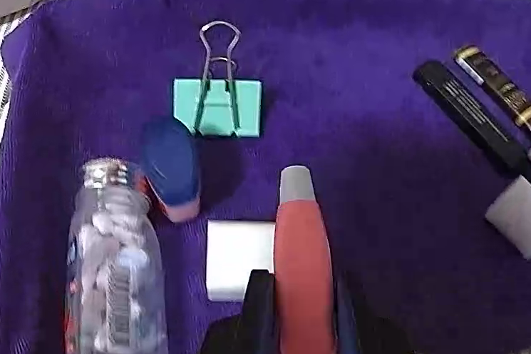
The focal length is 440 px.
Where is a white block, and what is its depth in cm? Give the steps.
Pixel: (239, 259)
Edges: (239, 301), (240, 221)
Size in pixels = sqrt((240 - 239)**2 + (301 - 221)**2) = 80 px
True size ~ 3.0 cm
Depth = focal length * true size / size in pixels = 440 * 3.0 / 80 = 16.5 cm
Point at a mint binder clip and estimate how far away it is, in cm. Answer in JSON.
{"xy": [218, 105], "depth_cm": 20.1}
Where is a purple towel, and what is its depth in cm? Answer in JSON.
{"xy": [346, 34], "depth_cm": 25.2}
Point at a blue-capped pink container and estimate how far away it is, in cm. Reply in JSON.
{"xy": [172, 170], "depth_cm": 15.8}
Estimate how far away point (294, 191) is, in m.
0.130
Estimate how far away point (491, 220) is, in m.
0.200
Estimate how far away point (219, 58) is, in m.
0.232
